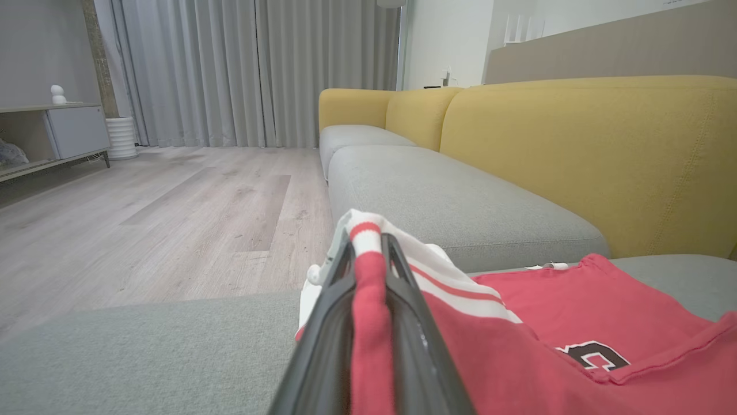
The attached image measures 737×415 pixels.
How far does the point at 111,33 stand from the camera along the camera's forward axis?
2601 millimetres

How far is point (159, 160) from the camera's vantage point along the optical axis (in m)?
2.483

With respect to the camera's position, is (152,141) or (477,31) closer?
(477,31)

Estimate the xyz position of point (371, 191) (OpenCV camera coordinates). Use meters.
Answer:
(0.008, -0.077, 0.751)

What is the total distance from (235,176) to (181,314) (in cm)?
202.2

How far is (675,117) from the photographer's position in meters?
0.524

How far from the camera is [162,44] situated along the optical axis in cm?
278.4

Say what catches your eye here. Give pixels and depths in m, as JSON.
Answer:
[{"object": "garment", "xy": [546, 323], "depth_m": 0.272}]

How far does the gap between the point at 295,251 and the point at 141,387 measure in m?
0.931

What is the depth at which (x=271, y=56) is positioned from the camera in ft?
9.889

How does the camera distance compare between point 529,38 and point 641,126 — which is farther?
point 529,38

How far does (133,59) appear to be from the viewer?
2778 mm

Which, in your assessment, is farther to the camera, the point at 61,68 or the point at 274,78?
the point at 274,78

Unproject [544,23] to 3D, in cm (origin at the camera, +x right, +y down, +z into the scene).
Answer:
(97.4, -108.0, 149.5)

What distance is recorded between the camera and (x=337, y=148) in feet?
5.005

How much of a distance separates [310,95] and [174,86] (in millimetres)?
1444

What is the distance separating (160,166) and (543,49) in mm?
2742

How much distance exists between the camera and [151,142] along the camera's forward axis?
10.117 ft
